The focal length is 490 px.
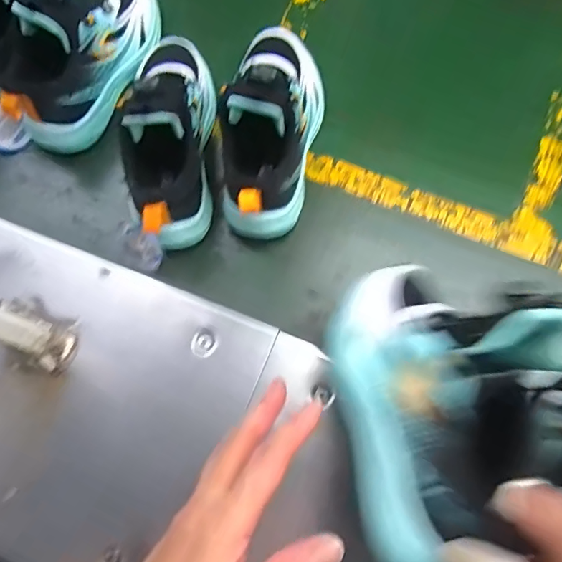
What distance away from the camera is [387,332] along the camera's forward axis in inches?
12.99

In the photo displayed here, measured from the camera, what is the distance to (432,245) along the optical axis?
0.47 meters

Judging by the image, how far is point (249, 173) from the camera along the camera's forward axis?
15.60 inches

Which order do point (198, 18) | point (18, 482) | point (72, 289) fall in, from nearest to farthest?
point (18, 482)
point (72, 289)
point (198, 18)

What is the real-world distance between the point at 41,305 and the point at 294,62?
321mm

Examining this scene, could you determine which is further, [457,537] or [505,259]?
[505,259]

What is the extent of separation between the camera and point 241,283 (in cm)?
47.9

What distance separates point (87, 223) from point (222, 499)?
306 mm

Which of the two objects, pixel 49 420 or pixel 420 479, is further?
pixel 49 420

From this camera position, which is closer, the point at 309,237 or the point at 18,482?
the point at 18,482

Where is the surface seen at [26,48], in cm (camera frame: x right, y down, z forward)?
(-22.7, -20.8, 43.6)

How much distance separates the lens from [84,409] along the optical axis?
400mm

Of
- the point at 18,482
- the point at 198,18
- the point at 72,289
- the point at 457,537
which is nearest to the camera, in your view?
the point at 457,537

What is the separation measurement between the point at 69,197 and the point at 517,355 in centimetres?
41.1

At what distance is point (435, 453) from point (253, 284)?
254 millimetres

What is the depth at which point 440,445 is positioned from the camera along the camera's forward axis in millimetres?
274

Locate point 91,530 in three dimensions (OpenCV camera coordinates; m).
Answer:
(-0.152, 0.200, 0.391)

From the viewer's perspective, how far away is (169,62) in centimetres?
45.3

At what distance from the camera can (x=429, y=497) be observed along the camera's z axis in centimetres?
26.7

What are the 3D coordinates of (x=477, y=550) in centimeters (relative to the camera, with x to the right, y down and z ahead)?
(9.7, 13.3, 24.1)

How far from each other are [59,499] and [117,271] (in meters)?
0.19

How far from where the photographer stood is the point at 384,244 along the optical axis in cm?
47.3

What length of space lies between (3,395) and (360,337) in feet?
0.96
